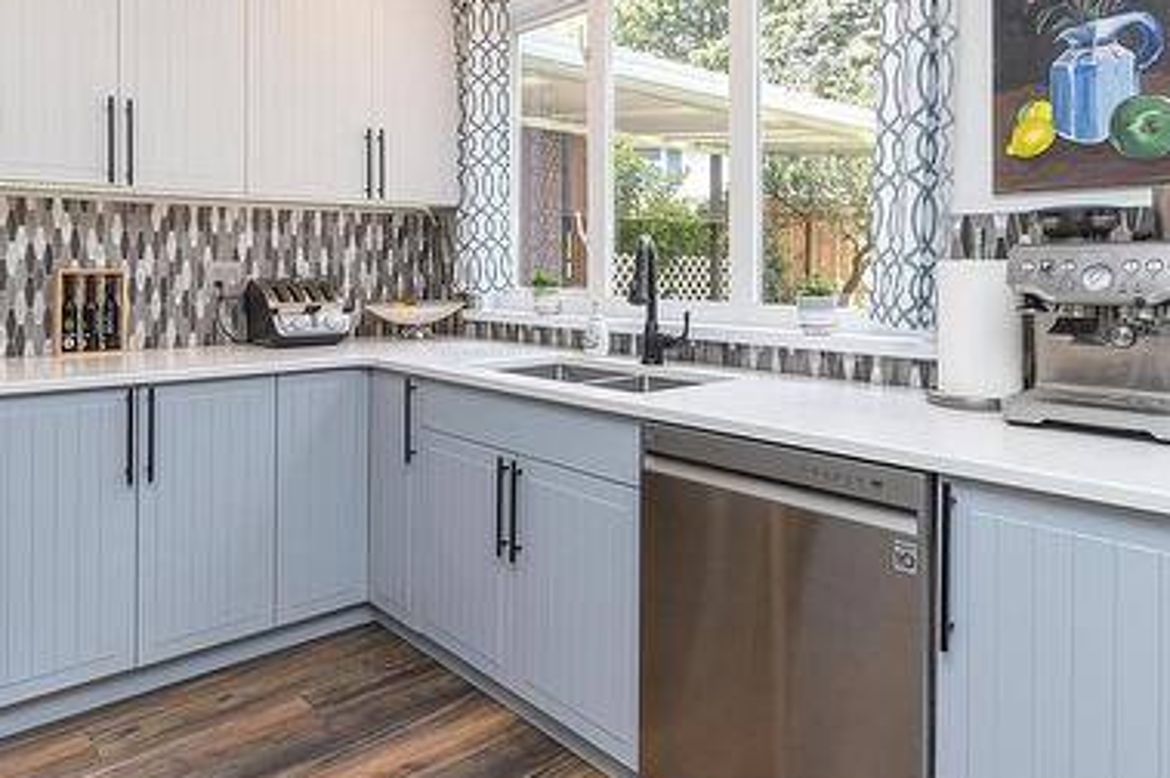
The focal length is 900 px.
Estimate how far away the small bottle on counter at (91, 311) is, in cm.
305.1
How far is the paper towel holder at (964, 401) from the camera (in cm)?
193.6
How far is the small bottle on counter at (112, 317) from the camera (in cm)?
309.4
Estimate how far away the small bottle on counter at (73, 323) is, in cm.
300.8
